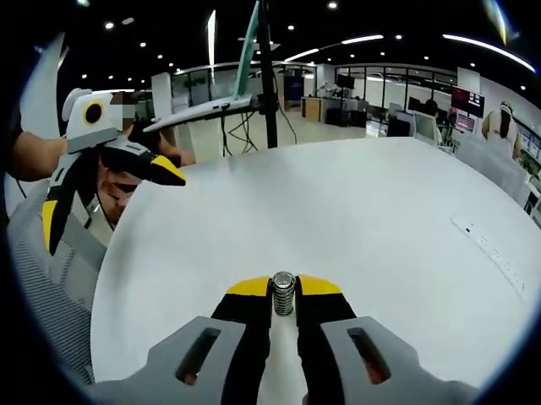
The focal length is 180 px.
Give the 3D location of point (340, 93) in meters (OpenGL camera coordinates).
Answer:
(1.839, 3.120, -4.387)

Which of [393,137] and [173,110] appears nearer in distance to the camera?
[393,137]

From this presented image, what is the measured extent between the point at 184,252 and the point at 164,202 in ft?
0.51

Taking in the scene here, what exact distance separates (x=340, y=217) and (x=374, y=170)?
21.0 centimetres

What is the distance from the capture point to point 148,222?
247mm

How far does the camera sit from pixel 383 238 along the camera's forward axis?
20.4cm

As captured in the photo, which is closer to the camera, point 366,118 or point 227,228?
point 227,228

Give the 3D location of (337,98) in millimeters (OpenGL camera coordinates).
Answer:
(1730, 2913, -4386)

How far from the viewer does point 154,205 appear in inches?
11.38

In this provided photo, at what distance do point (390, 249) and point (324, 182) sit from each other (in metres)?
0.18

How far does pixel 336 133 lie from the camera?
3.84m

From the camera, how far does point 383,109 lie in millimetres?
4336

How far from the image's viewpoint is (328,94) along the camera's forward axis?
14.919 feet

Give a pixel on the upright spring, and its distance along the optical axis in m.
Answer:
(283, 296), 0.113 m

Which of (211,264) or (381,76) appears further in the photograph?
(381,76)

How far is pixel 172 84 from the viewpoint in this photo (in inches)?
159.84

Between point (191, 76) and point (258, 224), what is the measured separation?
6.09 metres

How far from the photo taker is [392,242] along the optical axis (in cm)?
19.6
